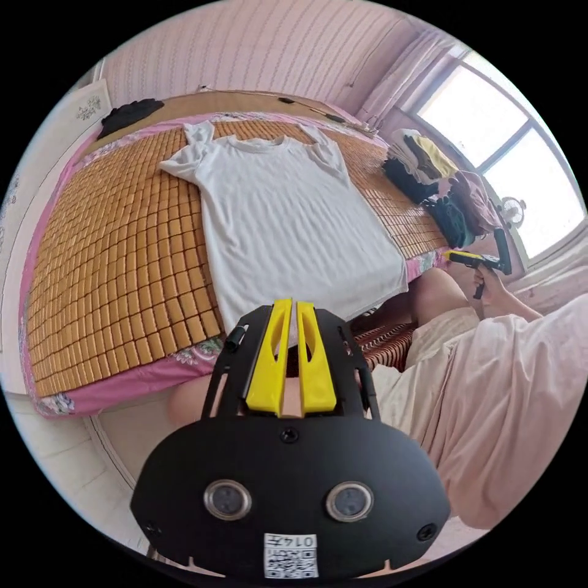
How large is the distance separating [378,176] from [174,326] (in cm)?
94.0

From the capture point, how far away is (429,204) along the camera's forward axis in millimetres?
668

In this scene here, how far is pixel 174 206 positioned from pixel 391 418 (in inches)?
23.17

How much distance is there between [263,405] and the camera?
0.060 meters

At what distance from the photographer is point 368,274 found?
39.5 centimetres

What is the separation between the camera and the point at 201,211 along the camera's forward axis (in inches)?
12.26

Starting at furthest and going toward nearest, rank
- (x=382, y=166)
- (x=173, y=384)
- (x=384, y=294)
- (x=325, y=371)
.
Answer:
(x=382, y=166), (x=384, y=294), (x=173, y=384), (x=325, y=371)

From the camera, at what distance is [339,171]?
50.6 centimetres

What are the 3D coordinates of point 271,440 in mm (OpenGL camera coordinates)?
(-8, -45, -44)

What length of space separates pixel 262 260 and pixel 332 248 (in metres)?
0.167

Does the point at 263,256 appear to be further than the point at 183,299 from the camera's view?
Yes

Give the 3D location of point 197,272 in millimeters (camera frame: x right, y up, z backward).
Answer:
(-175, 50, -275)

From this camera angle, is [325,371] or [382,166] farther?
[382,166]

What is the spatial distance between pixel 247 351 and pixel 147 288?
290mm

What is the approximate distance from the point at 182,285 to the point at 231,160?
1.300 feet

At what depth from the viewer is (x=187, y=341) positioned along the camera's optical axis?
0.784 feet

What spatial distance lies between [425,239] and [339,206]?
42.6 centimetres

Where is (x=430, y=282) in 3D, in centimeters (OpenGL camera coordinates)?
(46.3, 6.3, -48.4)

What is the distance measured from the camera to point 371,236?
44.0 cm

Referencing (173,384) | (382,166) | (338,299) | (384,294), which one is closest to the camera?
(173,384)

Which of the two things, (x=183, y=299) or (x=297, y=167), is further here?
(x=297, y=167)

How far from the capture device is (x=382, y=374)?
28.7cm

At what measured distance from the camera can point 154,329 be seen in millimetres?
226
